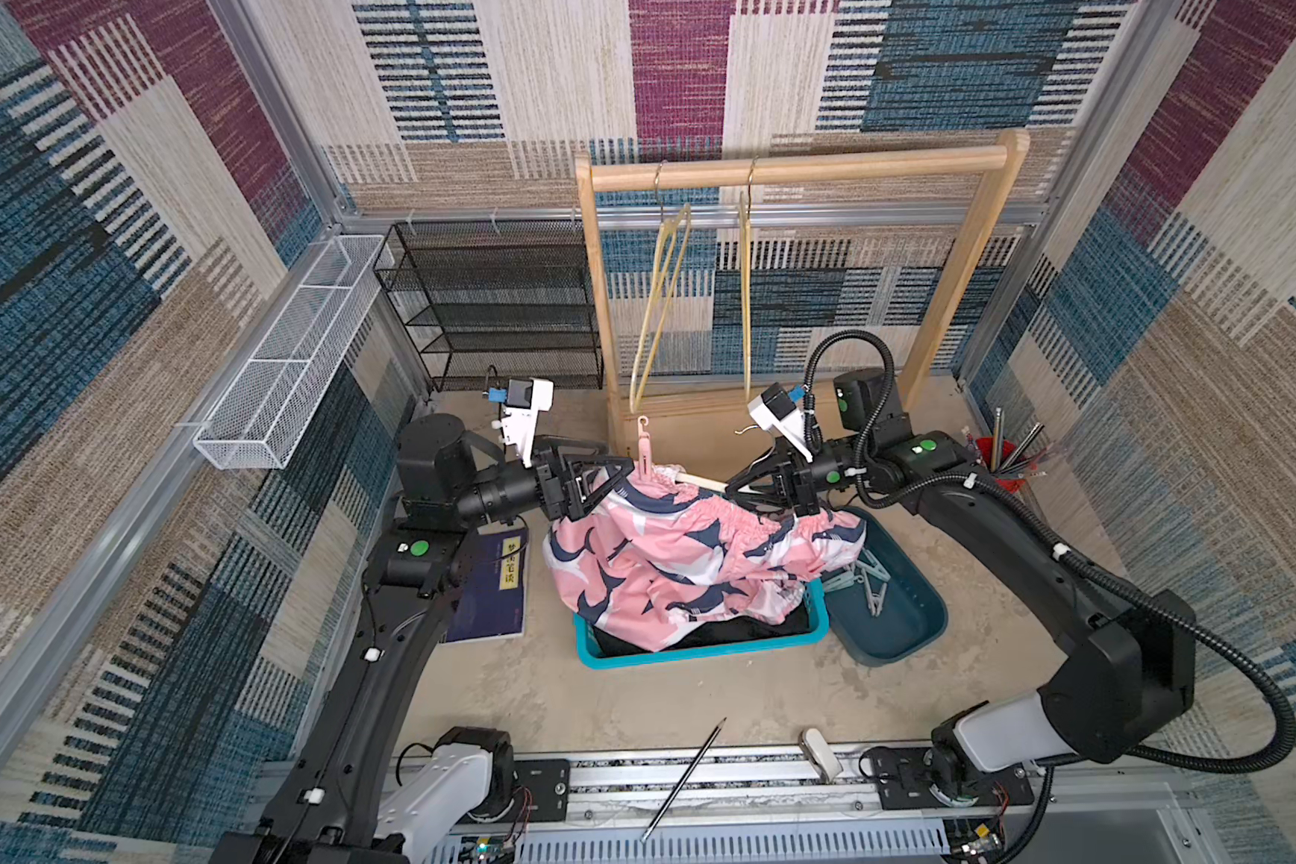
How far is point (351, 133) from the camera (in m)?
0.854
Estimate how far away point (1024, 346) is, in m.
1.073
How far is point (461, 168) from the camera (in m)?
0.898
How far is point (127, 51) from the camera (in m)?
0.594
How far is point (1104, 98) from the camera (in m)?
0.820
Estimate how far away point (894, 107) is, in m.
0.843
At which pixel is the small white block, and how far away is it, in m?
(816, 752), 0.753 m
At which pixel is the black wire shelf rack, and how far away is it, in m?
(488, 305), 1.116 m
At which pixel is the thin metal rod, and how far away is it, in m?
(711, 740), 0.789 m
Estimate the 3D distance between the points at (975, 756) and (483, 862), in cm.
62.3
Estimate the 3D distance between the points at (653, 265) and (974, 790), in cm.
75.5
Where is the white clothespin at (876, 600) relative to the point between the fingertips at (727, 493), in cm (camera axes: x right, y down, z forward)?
25.6, 19.2, 20.2
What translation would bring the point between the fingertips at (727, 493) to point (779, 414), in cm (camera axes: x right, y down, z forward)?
5.4, -9.5, -5.6
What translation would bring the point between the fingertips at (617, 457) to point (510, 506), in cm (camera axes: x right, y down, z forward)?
-10.3, 4.7, -6.6
